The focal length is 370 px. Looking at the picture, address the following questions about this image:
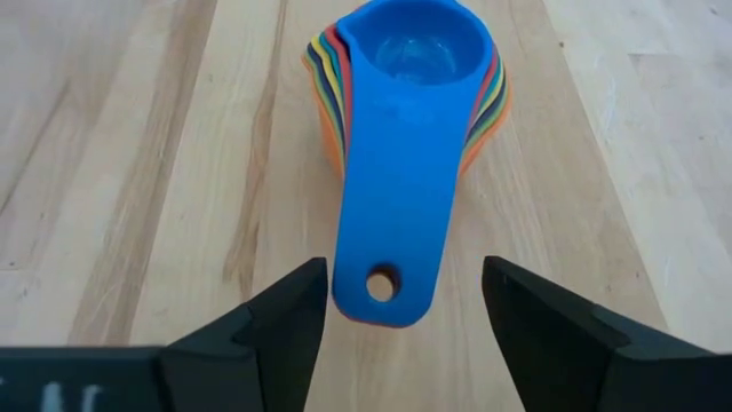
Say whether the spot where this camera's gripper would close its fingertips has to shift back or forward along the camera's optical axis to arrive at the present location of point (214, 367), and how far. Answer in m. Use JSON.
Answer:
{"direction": "back", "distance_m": 0.064}

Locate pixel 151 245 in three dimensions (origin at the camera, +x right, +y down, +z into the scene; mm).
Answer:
(-98, 16, 168)

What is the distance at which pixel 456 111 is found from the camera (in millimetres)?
114

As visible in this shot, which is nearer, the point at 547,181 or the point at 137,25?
the point at 547,181

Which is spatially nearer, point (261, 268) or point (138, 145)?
point (261, 268)

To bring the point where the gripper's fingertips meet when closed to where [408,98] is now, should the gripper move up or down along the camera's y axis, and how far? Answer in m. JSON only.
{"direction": "up", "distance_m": 0.052}

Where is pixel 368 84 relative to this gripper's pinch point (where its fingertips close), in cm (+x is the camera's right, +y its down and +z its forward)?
(-1.0, -5.7, 0.6)

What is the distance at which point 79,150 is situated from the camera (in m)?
0.189

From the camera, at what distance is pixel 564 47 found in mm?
246

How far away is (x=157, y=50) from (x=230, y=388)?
0.788 ft

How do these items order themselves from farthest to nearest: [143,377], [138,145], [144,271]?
[138,145], [144,271], [143,377]

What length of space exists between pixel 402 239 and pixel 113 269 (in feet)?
0.442

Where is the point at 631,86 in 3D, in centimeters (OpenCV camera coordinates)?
(16.8, -7.8, 23.3)

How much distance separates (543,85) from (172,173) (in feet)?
0.722

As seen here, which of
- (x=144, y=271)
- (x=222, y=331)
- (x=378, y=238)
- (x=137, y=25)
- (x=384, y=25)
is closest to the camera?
(x=222, y=331)

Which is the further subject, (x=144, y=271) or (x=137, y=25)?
(x=137, y=25)

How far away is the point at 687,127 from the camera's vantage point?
0.719 feet

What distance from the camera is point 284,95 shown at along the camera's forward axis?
21.4cm

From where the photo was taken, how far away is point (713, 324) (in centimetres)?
16.5

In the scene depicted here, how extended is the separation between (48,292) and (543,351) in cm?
18.9

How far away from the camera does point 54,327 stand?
150 millimetres

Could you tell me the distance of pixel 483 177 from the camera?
195 millimetres

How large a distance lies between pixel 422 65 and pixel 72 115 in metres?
0.190

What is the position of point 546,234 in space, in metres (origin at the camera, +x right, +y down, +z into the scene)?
(0.088, 0.012, 0.181)

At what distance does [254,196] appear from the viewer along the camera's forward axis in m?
0.182

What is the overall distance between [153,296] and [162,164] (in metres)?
0.069

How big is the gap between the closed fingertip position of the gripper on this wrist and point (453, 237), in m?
0.076
